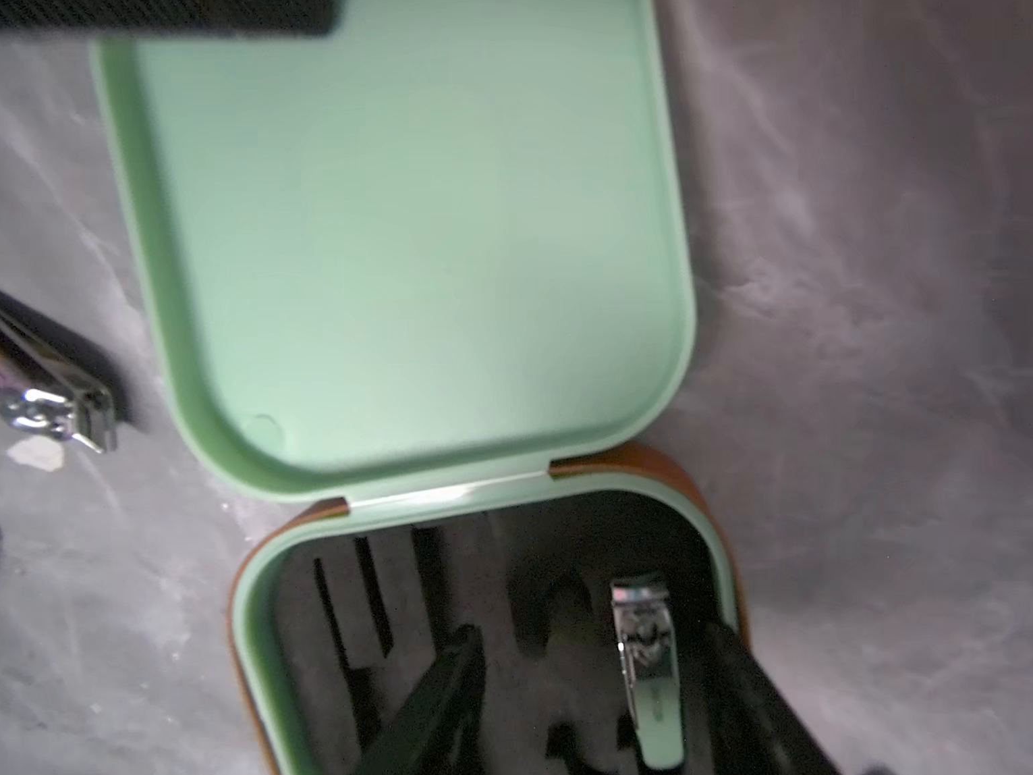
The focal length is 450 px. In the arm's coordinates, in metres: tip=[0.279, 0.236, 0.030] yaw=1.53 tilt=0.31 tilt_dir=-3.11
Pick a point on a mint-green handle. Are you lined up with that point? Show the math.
Mint-green handle: at (649, 685)
Spot straight below the gripper: (572, 629)
Gap right in the picture ≈ 0.018 m
Gap up in the picture ≈ -0.013 m
Picture right, in the arm's axes = (cos(yaw), sin(yaw)) = (cos(1.53), sin(1.53)) = (0.041, 0.999)
Picture up, in the arm's axes = (-sin(yaw), cos(yaw)) = (-0.999, 0.041)
Move = gap right · picture right + gap up · picture up = 0.018 · (0.041, 0.999) + (-0.013) · (-0.999, 0.041) = (0.014, 0.017) m
Target = tip + move = (0.279, 0.236) + (0.014, 0.017) = (0.293, 0.253) m
Distance to move = √(0.014² + 0.017²) = 0.022 m
Lined up (within 0.02 m)? 0.022 ≥ 0.02, so no
